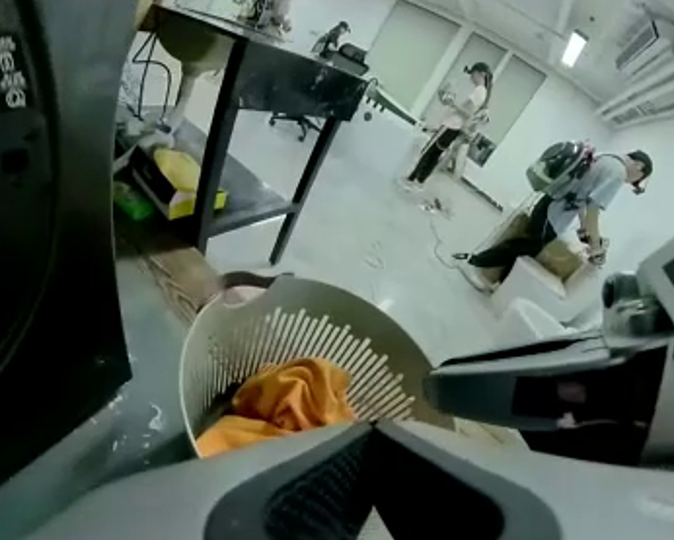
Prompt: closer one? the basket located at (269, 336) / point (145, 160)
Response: The basket located at (269, 336).

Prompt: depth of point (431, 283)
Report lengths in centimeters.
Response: 189.7cm.

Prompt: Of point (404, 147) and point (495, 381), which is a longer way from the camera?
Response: Point (404, 147).

